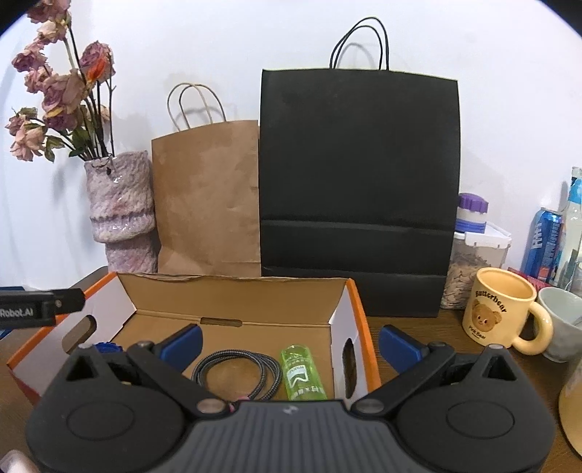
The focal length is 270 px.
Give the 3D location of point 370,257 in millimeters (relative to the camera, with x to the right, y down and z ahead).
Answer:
(100, -8, 337)

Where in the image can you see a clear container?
(476, 262)

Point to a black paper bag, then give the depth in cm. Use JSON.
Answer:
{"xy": [358, 189], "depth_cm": 31.2}

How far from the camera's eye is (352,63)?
1.111 ft

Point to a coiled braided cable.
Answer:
(239, 373)

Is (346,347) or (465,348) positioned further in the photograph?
(465,348)

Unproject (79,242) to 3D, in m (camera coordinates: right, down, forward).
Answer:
(-0.585, -0.055, 0.570)

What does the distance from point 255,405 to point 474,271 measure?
38.2cm

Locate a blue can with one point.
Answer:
(541, 244)

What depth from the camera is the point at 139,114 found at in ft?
1.37

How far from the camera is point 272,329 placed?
33.9cm

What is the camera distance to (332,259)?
348 mm

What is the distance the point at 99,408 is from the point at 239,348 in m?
0.27

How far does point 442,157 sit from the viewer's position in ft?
0.90

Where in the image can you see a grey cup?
(562, 324)

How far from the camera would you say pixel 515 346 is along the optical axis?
0.25 meters

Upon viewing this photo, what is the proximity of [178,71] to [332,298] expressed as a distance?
47.8 cm

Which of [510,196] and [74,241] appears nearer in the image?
[510,196]

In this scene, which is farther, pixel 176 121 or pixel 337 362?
pixel 176 121

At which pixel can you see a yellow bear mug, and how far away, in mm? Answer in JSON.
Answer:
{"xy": [503, 313], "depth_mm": 248}

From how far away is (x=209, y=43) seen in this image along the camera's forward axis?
0.35m

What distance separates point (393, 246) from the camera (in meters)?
0.33

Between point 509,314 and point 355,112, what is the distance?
0.31 metres
